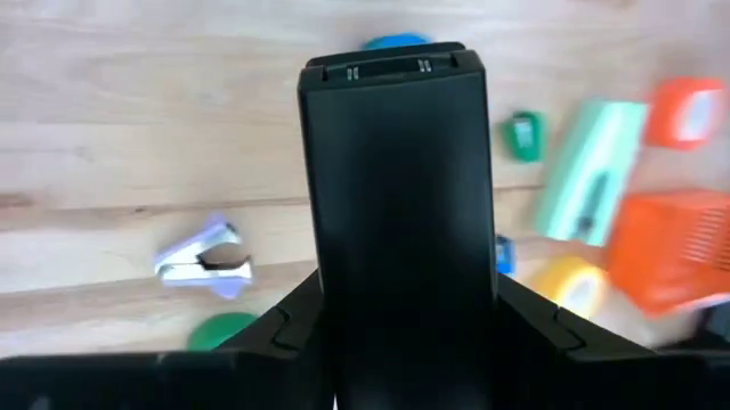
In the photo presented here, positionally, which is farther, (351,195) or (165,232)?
(165,232)

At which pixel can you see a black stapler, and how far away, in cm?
(397, 195), 6.8 cm

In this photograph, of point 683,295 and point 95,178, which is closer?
point 95,178

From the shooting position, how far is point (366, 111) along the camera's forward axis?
65 mm

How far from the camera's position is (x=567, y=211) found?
0.312m

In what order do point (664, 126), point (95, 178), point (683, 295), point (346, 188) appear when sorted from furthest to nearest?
point (683, 295) > point (664, 126) > point (95, 178) > point (346, 188)

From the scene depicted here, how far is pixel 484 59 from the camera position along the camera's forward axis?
25.6 cm

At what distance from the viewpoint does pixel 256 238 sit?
245 mm

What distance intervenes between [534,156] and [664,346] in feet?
1.353

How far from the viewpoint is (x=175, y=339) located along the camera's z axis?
25.1cm

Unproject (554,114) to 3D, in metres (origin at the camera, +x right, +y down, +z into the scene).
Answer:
(0.150, -0.076, 0.296)

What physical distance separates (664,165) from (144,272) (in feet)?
1.527

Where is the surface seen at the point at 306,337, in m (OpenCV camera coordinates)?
(-0.011, 0.022, 0.063)

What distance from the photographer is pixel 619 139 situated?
302mm

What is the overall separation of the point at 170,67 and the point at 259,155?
0.065 m

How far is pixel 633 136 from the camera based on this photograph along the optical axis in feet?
1.033

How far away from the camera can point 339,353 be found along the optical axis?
0.243ft

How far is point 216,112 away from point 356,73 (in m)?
0.166
